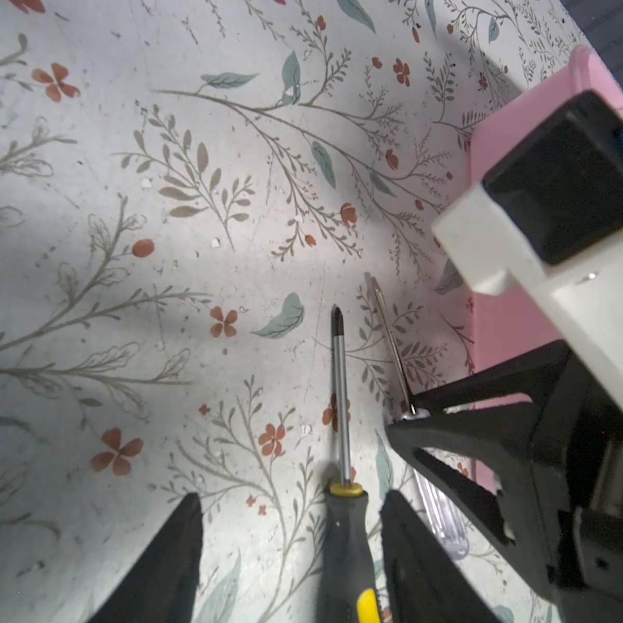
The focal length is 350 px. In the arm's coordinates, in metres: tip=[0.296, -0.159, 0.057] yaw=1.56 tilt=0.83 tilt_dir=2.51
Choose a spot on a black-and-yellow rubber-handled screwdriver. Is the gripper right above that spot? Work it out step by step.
Black-and-yellow rubber-handled screwdriver: at (348, 593)
Going straight down, the gripper lands at: (221, 476)
Error right in the picture ≈ 0.048 m
Error up in the picture ≈ -0.044 m
Picture right, in the arm's axes = (cos(yaw), sin(yaw)) = (cos(1.56), sin(1.56)) = (0.011, 1.000)
Picture up, in the arm's axes = (-sin(yaw), cos(yaw)) = (-1.000, 0.011)
Move = error right · picture right + error up · picture up = 0.048 · (0.011, 1.000) + (-0.044) · (-1.000, 0.011) = (0.045, 0.048) m
New position = tip + move = (0.296, -0.159) + (0.045, 0.048) = (0.341, -0.111) m
Distance to move = √(0.045² + 0.048²) = 0.066 m
Lined up (within 0.02 m)? 0.066 ≥ 0.02, so no
